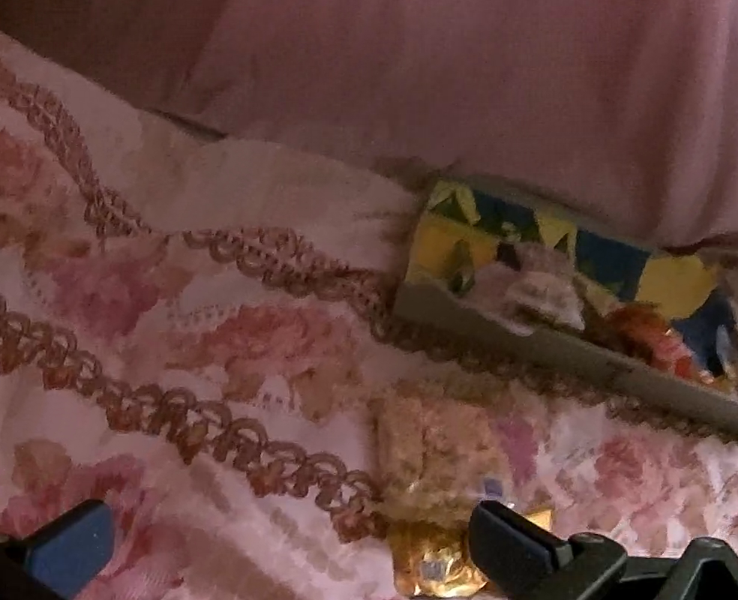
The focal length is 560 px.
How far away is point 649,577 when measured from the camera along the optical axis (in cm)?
8.4

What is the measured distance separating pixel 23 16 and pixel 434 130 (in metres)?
0.632

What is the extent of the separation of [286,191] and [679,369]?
0.386 metres

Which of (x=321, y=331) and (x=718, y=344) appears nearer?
(x=321, y=331)

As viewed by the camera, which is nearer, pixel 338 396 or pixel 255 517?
pixel 255 517

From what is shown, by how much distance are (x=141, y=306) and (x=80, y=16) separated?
1.881ft

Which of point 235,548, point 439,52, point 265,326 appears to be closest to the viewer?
point 235,548

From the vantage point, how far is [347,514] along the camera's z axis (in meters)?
0.286

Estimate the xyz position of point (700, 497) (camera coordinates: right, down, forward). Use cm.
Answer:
(25.8, 13.8, 35.1)

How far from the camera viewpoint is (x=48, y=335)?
33.1 cm

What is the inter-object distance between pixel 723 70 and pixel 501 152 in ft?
1.020

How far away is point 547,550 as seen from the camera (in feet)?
0.329

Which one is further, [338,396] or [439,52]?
[439,52]

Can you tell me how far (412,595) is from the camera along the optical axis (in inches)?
9.94

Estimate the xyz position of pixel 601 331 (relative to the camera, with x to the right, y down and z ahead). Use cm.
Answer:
(20.2, 2.2, 45.3)

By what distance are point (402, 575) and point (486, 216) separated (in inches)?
17.19

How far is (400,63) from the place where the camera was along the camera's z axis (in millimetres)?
671

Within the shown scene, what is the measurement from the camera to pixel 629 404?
41.0 cm

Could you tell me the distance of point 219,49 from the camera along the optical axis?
0.674 meters

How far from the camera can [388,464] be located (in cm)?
31.0

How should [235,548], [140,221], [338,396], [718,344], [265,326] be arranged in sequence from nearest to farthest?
[235,548] < [338,396] < [265,326] < [140,221] < [718,344]

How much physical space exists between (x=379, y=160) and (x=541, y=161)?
0.670 feet

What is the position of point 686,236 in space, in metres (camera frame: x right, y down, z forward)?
(0.414, -0.093, 0.639)
